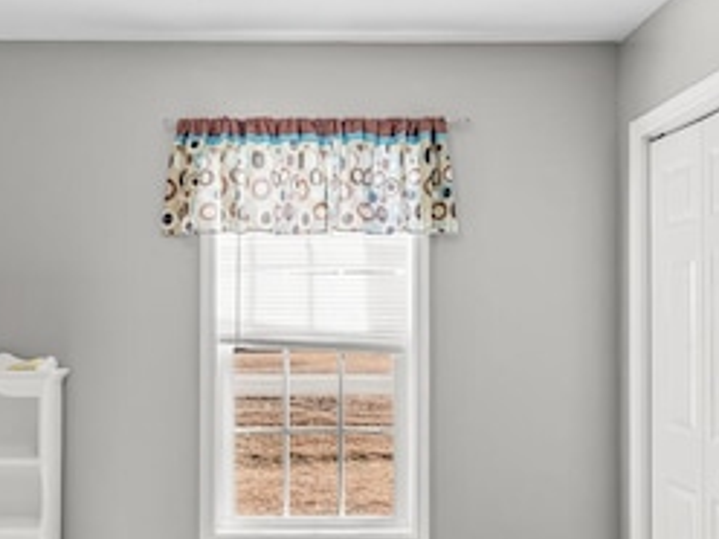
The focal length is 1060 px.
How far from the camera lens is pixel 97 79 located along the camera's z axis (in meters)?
4.20

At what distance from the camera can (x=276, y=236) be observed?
14.1ft

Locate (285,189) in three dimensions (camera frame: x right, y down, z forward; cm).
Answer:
(-30, -32, 422)

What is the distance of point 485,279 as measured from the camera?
4.28 meters

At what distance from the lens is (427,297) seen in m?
4.27

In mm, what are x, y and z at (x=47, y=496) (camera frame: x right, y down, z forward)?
(-1163, 848, 3851)

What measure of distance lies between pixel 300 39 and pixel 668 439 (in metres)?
2.05

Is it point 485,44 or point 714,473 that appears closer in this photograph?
point 714,473

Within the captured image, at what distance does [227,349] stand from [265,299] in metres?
0.25

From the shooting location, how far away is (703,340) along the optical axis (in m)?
3.53

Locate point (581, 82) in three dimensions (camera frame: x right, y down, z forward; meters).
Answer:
(0.88, -0.74, 4.32)

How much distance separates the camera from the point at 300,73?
426 cm

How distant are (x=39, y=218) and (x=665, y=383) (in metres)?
2.47

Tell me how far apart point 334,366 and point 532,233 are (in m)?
0.96

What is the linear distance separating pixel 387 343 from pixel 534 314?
601 millimetres

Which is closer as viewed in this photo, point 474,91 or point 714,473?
point 714,473

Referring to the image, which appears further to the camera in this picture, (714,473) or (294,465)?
(294,465)

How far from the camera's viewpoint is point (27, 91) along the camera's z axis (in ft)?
13.7

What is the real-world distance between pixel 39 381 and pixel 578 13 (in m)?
2.38

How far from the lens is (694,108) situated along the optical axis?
11.5 feet

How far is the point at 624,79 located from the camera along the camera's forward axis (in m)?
4.23
